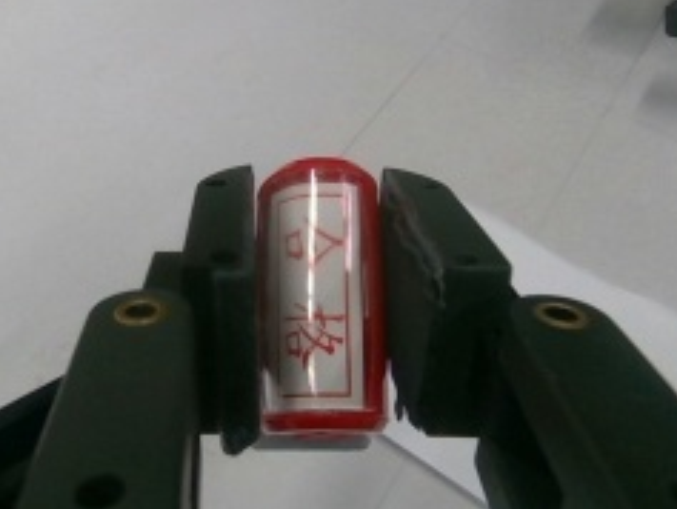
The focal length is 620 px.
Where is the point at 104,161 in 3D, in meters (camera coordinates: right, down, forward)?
(-0.107, -0.042, 0.276)

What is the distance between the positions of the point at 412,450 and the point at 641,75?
24.3 cm

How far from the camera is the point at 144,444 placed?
0.06 m

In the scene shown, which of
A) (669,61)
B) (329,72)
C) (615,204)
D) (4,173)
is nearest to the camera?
(4,173)

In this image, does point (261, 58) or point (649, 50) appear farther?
point (649, 50)

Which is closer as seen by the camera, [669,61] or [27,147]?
[27,147]

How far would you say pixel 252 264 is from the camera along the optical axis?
85 mm

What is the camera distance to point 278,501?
20.3 cm

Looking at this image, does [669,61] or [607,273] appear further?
[669,61]

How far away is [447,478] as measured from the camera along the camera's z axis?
21.2 cm

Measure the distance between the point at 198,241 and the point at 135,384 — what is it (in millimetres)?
29

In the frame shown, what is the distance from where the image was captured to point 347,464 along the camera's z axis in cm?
21.2

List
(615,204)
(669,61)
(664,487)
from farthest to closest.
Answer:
(669,61), (615,204), (664,487)

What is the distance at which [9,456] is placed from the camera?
0.07 m

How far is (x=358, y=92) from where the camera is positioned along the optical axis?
315 millimetres

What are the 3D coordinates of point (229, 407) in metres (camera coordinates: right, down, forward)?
(-0.016, 0.022, 0.088)

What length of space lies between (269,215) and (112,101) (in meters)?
0.22

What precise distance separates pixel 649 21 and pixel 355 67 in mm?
174

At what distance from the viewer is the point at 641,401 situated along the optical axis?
67 millimetres

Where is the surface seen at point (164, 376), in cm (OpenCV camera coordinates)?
(-1.9, 1.3, 6.6)

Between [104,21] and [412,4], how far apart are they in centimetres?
17.1

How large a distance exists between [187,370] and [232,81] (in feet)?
0.87

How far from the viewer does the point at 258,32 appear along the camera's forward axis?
334 millimetres
